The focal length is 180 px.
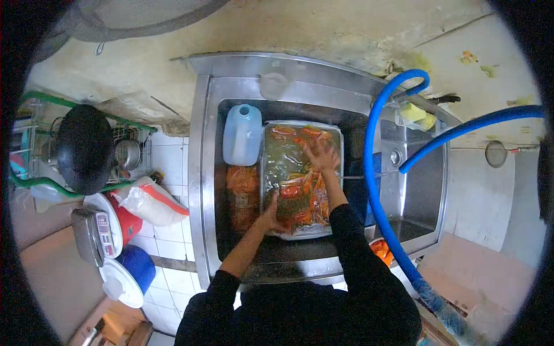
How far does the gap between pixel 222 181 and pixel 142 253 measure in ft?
4.090

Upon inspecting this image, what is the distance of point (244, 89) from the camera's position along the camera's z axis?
0.467 m

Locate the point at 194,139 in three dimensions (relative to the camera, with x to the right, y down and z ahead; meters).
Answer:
(-0.234, -0.109, 0.438)

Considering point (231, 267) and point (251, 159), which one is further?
point (251, 159)

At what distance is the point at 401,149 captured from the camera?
2.972 ft

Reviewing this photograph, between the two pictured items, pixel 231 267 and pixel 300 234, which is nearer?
pixel 231 267

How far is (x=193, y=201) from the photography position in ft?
1.484

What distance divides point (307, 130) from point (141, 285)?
6.051 feet

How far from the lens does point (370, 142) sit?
10.47 inches

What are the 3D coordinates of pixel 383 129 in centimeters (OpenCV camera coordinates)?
(60.2, -29.2, 88.4)

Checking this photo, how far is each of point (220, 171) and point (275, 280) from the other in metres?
0.487

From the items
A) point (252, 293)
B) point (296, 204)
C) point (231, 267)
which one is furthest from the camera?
point (296, 204)

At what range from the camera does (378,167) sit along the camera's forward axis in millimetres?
549

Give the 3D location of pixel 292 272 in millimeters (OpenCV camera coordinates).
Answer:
(43, 313, 536)

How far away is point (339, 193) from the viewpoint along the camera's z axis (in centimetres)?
49.2

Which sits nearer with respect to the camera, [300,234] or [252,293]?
[252,293]

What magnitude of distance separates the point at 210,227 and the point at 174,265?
49.66 inches

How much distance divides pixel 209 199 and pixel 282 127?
1.230 ft

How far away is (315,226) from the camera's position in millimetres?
692

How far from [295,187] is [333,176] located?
186 mm

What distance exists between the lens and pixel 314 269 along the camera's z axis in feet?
1.787

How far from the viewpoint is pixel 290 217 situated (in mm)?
670

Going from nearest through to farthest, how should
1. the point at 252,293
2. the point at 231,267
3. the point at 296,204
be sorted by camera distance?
1. the point at 231,267
2. the point at 252,293
3. the point at 296,204
